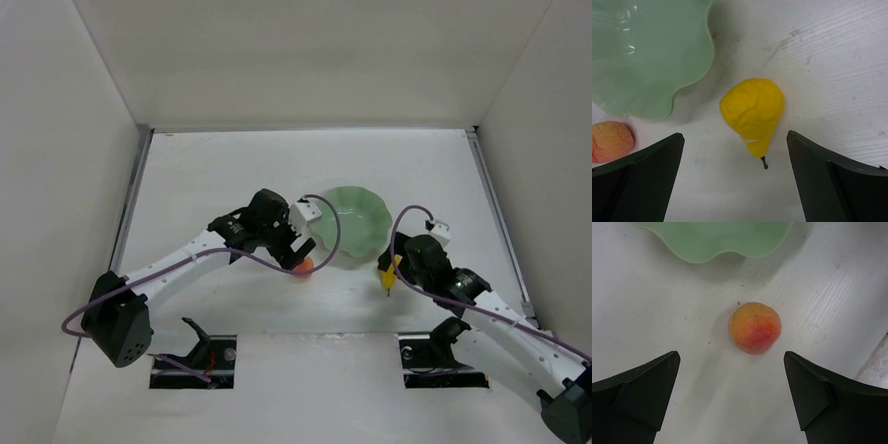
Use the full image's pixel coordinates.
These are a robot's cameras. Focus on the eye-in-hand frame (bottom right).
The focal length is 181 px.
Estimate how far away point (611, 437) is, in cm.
7.6
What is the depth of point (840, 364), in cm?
26.3
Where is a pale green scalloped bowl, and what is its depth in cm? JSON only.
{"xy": [717, 240], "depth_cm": 20.2}
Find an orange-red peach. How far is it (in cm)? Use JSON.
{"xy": [754, 327], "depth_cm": 19.2}
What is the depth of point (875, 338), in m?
0.258
